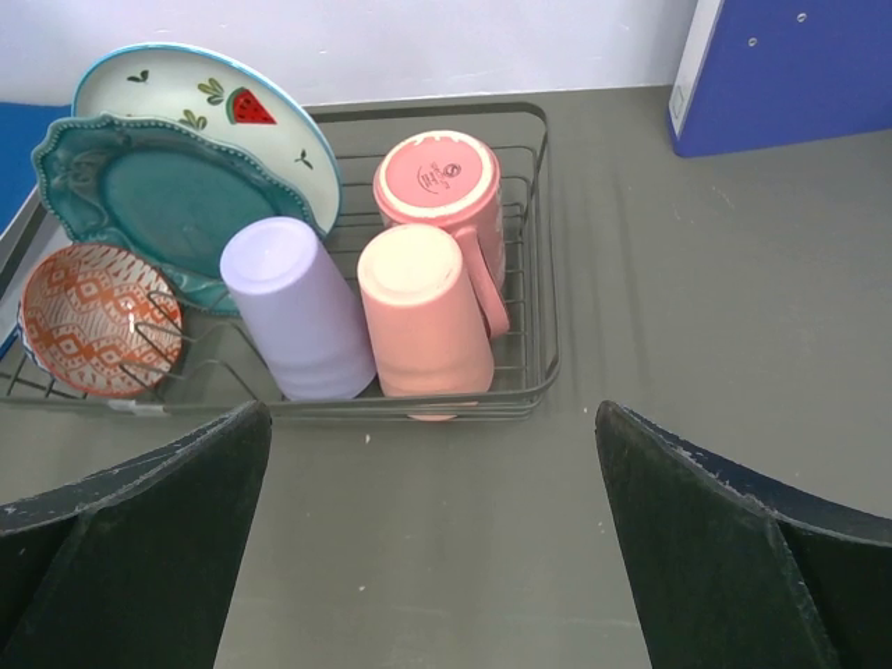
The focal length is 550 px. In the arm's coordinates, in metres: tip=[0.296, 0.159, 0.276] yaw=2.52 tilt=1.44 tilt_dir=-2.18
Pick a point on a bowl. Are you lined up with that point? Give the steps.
Bowl: pixel (85, 307)
Where the gripper would land if it went straight down: (486, 575)
Offset right in the picture ≈ -0.287 m
Offset up in the picture ≈ 0.177 m
Picture right, in the arm's axes = (cos(yaw), sin(yaw)) = (cos(2.52), sin(2.52)) = (-0.813, 0.582)
Picture up, in the arm's axes = (-sin(yaw), cos(yaw)) = (-0.582, -0.813)
Move = offset right * picture right + offset up * picture up = -0.287 * (-0.813, 0.582) + 0.177 * (-0.582, -0.813) = (0.130, -0.311) m
Target = tip + move = (0.296, 0.159) + (0.130, -0.311) = (0.426, -0.152) m
Distance to move = sqrt(0.130^2 + (-0.311)^2) = 0.337 m
Lined up (within 0.02 m)? 0.337 >= 0.02, so no
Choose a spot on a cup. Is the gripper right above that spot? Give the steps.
Cup: pixel (301, 312)
Where the gripper would land if it went straight down: (486, 575)
Offset right in the picture ≈ -0.098 m
Offset up in the picture ≈ 0.128 m
Picture right, in the arm's axes = (cos(yaw), sin(yaw)) = (cos(2.52), sin(2.52)) = (-0.813, 0.582)
Picture up, in the arm's axes = (-sin(yaw), cos(yaw)) = (-0.582, -0.813)
Move = offset right * picture right + offset up * picture up = -0.098 * (-0.813, 0.582) + 0.128 * (-0.582, -0.813) = (0.005, -0.161) m
Target = tip + move = (0.296, 0.159) + (0.005, -0.161) = (0.301, -0.002) m
Distance to move = sqrt(0.005^2 + (-0.161)^2) = 0.161 m
Lined up (within 0.02 m)? 0.161 >= 0.02, so no
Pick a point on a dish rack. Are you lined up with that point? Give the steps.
Dish rack: pixel (218, 372)
Where the gripper would land if it went straight down: (486, 575)
Offset right in the picture ≈ -0.221 m
Offset up in the picture ≈ 0.165 m
Picture right, in the arm's axes = (cos(yaw), sin(yaw)) = (cos(2.52), sin(2.52)) = (-0.813, 0.582)
Picture up, in the arm's axes = (-sin(yaw), cos(yaw)) = (-0.582, -0.813)
Move = offset right * picture right + offset up * picture up = -0.221 * (-0.813, 0.582) + 0.165 * (-0.582, -0.813) = (0.084, -0.263) m
Target = tip + move = (0.296, 0.159) + (0.084, -0.263) = (0.380, -0.104) m
Distance to move = sqrt(0.084^2 + (-0.263)^2) = 0.276 m
Lined up (within 0.02 m)? 0.276 >= 0.02, so no
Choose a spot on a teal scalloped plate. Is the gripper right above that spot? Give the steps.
Teal scalloped plate: pixel (147, 187)
Where the gripper would land if it went straight down: (486, 575)
Offset right in the picture ≈ -0.219 m
Offset up in the picture ≈ 0.233 m
Picture right, in the arm's axes = (cos(yaw), sin(yaw)) = (cos(2.52), sin(2.52)) = (-0.813, 0.582)
Picture up, in the arm's axes = (-sin(yaw), cos(yaw)) = (-0.582, -0.813)
Move = offset right * picture right + offset up * picture up = -0.219 * (-0.813, 0.582) + 0.233 * (-0.582, -0.813) = (0.042, -0.317) m
Target = tip + move = (0.296, 0.159) + (0.042, -0.317) = (0.338, -0.158) m
Distance to move = sqrt(0.042^2 + (-0.317)^2) = 0.320 m
Lined up (within 0.02 m)? 0.320 >= 0.02, so no
